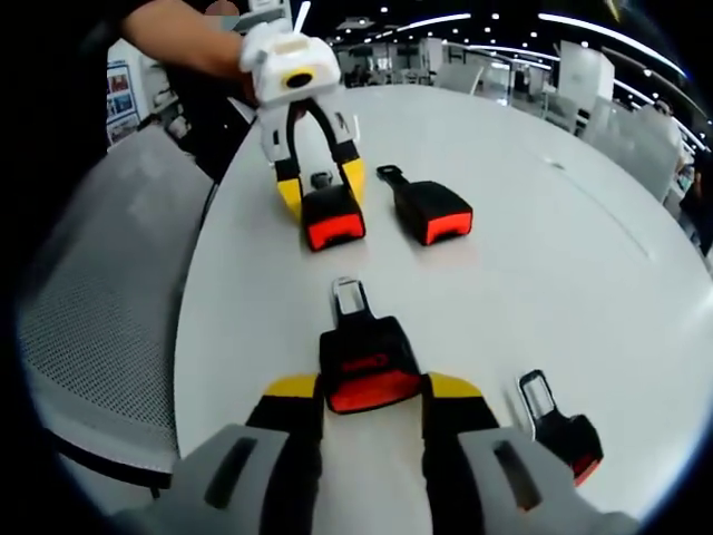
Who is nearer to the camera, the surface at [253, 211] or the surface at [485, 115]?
It looks like the surface at [253, 211] is nearer.
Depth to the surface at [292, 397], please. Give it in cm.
8.3 cm from the camera.
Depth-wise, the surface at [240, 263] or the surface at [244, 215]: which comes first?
It looks like the surface at [240, 263] is nearer.
